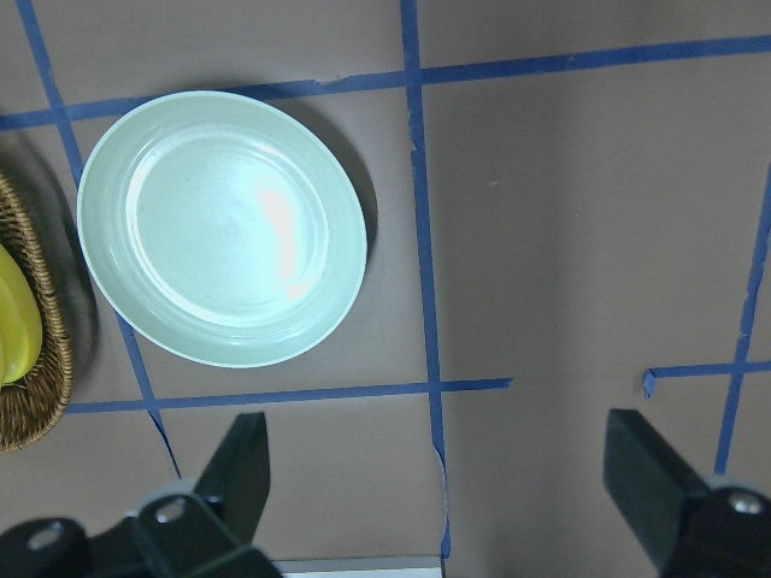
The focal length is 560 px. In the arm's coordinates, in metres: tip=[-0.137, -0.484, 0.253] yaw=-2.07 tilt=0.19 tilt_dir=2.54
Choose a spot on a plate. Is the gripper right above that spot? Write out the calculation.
Plate: pixel (221, 222)
Going straight down, the gripper lands at: (425, 203)
Gap right in the image ≈ -0.144 m
Gap up in the image ≈ -0.010 m
Image right, in the arm's axes = (cos(yaw), sin(yaw)) = (cos(-2.07), sin(-2.07)) = (-0.479, -0.878)
Image up, in the arm's axes = (-sin(yaw), cos(yaw)) = (0.878, -0.479)
Move = gap right · image right + gap up · image up = -0.144 · (-0.479, -0.878) + (-0.010) · (0.878, -0.479) = (0.060, 0.131) m
Target = tip + move = (-0.137, -0.484) + (0.060, 0.131) = (-0.077, -0.353) m
Length of the move = √(0.060² + 0.131²) = 0.144 m
Lined up (within 0.02 m)? 0.144 ≥ 0.02, so no
